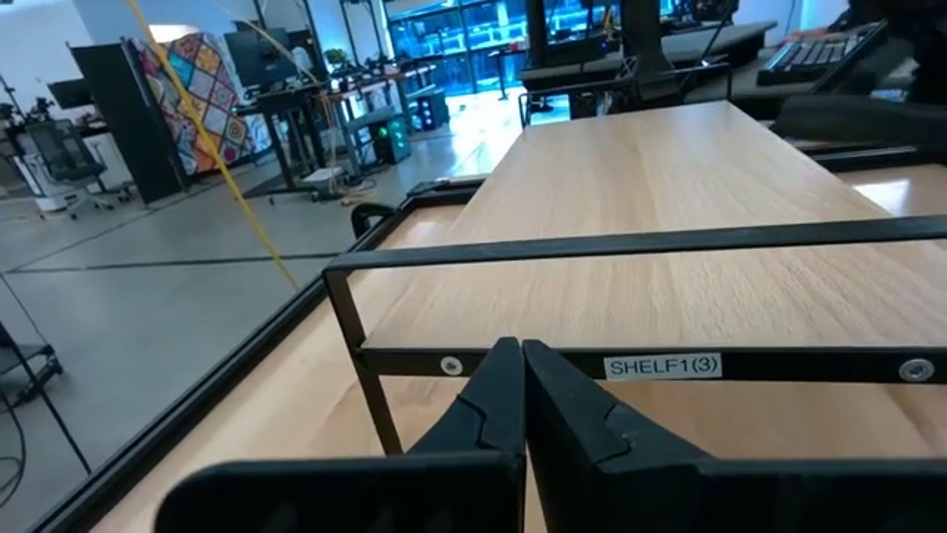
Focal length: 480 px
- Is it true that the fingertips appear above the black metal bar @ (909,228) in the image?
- no
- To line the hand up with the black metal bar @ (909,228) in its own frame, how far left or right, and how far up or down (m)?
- right 0.095 m / up 0.026 m
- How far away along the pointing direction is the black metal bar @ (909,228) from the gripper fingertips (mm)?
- 16 mm
